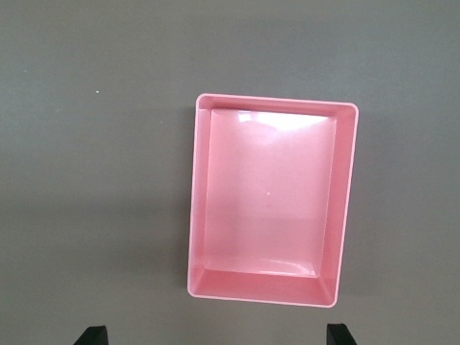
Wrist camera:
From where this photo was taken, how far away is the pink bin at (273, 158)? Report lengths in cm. approximately 65.9 cm
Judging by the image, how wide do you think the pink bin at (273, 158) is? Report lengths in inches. approximately 9.7 in
